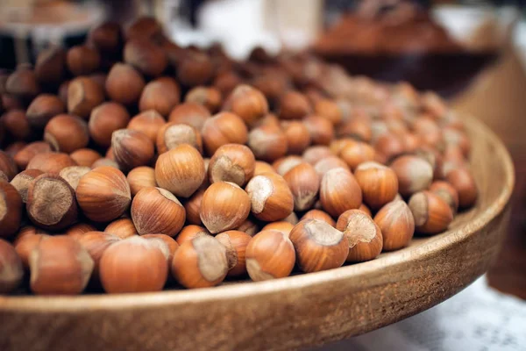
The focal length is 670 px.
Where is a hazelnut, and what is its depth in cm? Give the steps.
Location: (133, 267)
Opposite edges: (99, 268), (167, 264)
Span in the image = √((167 − 99)² + (268 − 264)²) = 68 px
True span ≈ 2.0 cm
Depth = focal length × true span ÷ span in the image = 670 × 2.0 ÷ 68 = 19.7 cm
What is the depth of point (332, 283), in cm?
19.2
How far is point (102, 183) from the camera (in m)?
0.225
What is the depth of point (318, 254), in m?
0.213
